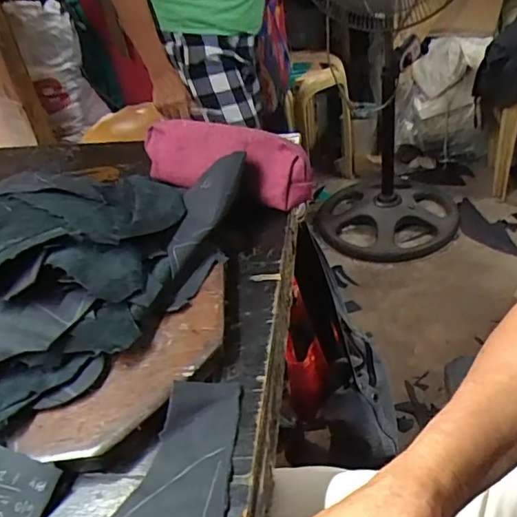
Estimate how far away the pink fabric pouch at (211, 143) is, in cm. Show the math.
Edges: (144, 141), (313, 183)
True span ≈ 21.1 cm
Apparent span = √((313 - 144)² + (183 - 141)²) = 174 px
Focal length ≈ 530 px
Distance from the camera = focal length × true span / apparent span = 530 × 21.1 / 174 = 64.3 cm
